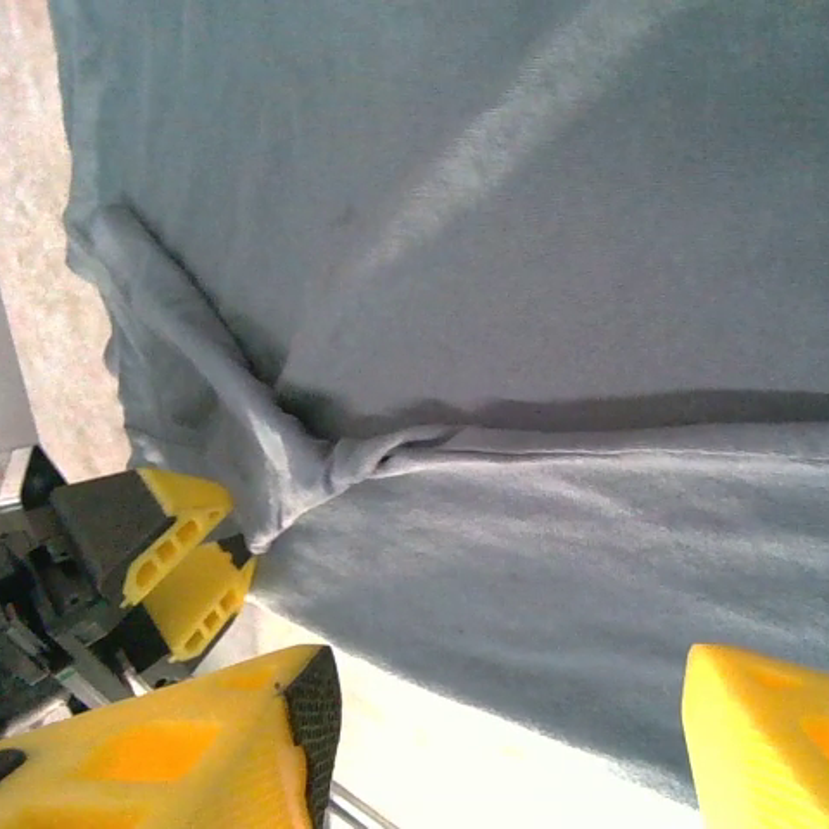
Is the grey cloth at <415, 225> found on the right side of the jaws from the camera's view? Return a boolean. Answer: false
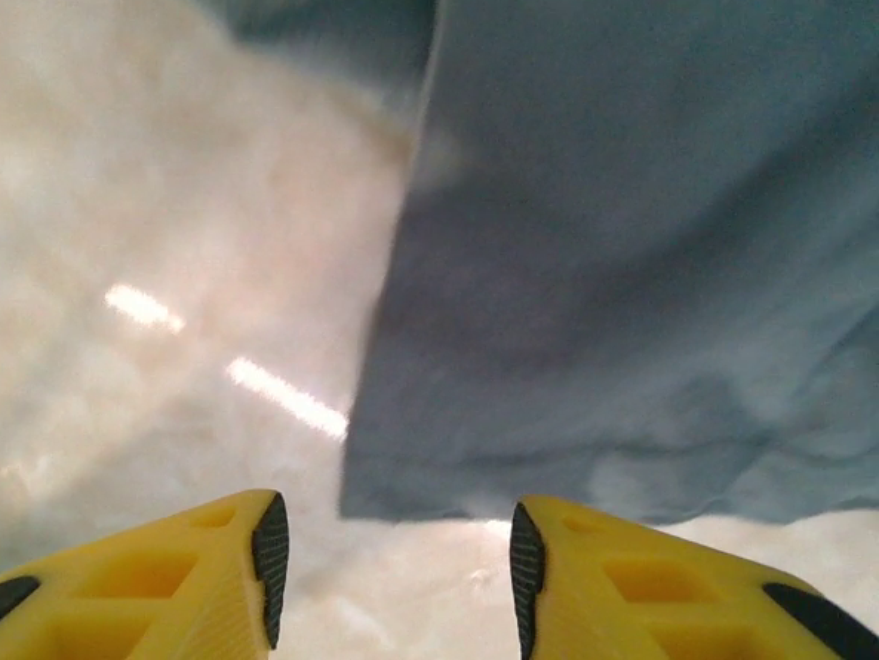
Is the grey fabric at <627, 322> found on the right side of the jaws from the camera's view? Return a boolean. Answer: true
